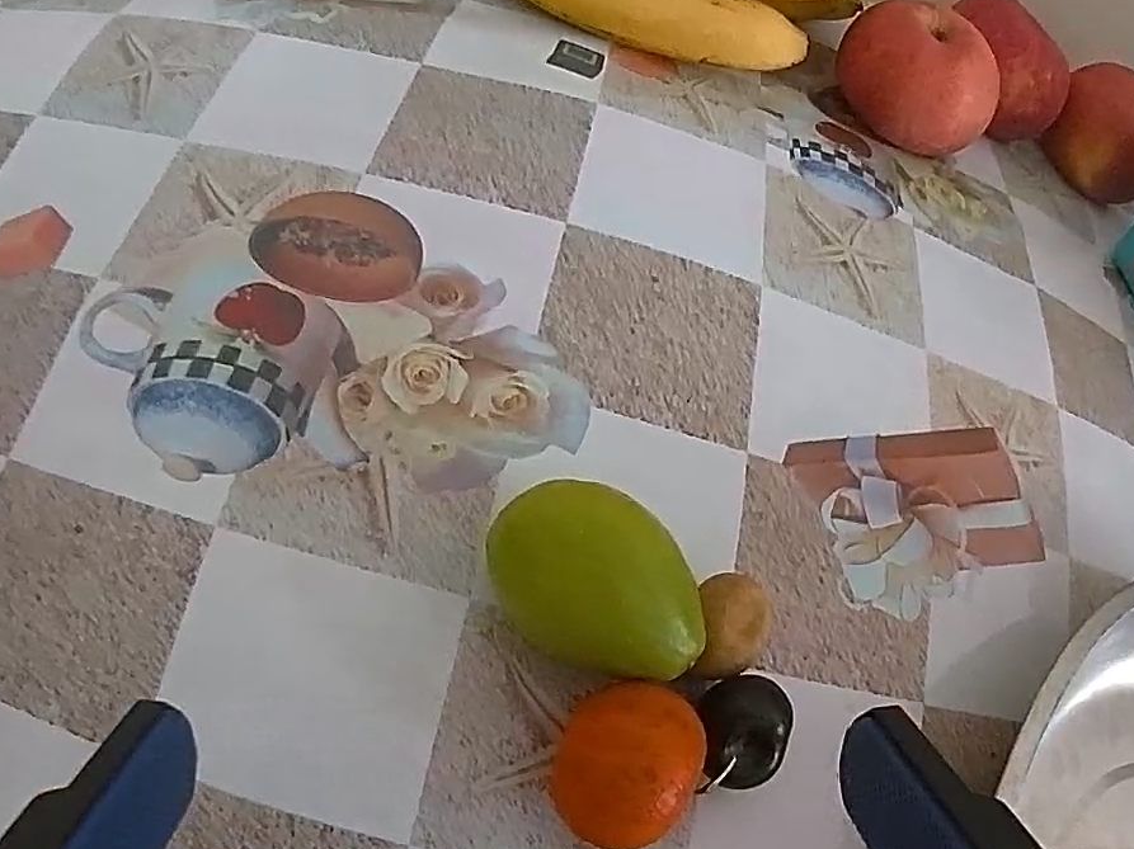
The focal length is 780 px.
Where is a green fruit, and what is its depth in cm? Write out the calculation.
Pixel: (593, 579)
Edges: (505, 507), (692, 663)
Size in pixels = sqrt((692 - 505)^2 + (663 - 507)^2) = 244 px
Physical size: about 5.3 cm
Distance from the camera = focal length * physical size / size in pixels = 780 * 5.3 / 244 = 16.9 cm
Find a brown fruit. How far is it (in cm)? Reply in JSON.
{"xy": [734, 602], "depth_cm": 17.6}
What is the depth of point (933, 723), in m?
0.192
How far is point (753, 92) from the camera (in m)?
0.287
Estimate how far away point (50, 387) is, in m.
0.191
